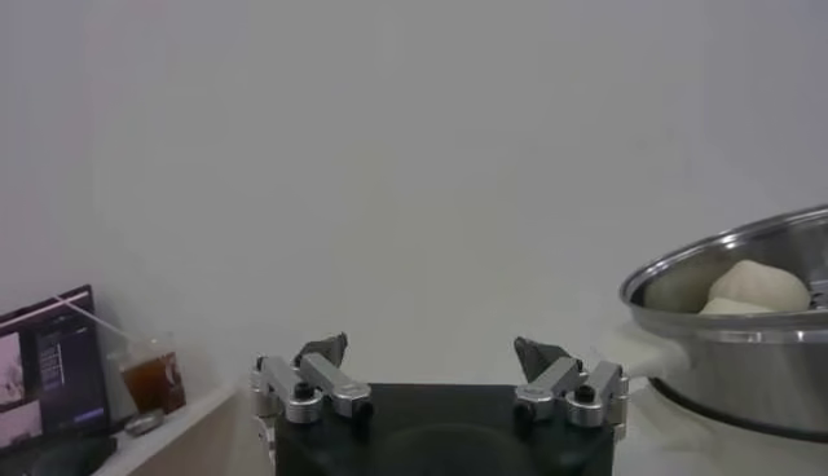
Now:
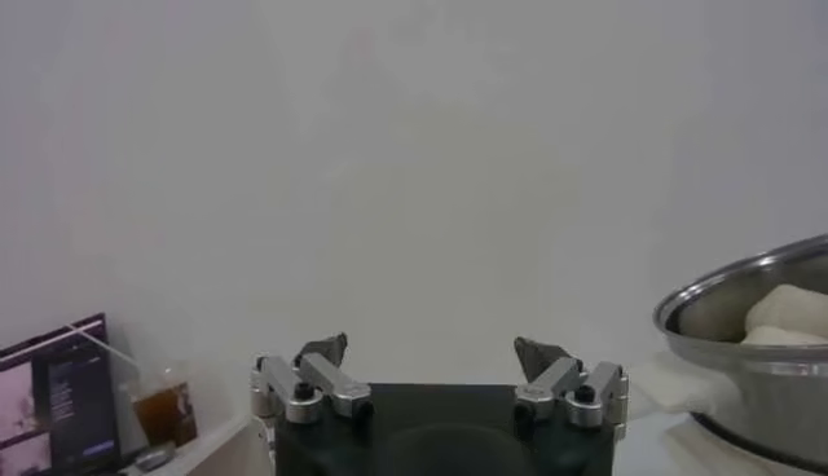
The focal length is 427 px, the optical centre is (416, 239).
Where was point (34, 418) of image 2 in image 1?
[23, 386]
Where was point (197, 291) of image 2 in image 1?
[183, 264]
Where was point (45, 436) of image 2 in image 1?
[36, 404]
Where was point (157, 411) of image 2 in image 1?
[145, 381]
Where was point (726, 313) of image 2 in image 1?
[690, 287]
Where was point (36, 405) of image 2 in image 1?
[25, 373]
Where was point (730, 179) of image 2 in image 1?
[706, 158]
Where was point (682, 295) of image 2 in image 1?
[649, 271]
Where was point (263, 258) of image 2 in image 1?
[248, 231]
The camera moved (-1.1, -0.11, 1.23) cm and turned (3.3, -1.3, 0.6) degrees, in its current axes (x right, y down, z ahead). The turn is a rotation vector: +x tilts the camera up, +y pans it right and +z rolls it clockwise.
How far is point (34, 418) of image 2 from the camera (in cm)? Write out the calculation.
Match in image 1: (23, 386)
Lens distortion: small
Corrected for the turn = (23, 386) rotated by (-3.3, 1.3, -0.6) degrees = (34, 415)
Disparity in y = 415 − 418 = -3 px, too small to triangulate
Depth ≈ 71.9 cm
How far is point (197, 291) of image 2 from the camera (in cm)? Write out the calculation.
Match in image 1: (183, 264)
Lens distortion: small
Corrected for the turn = (183, 264) rotated by (-3.3, 1.3, -0.6) degrees = (195, 291)
Disparity in x = 195 − 197 = -2 px, too small to triangulate
Depth ≈ 73.6 cm
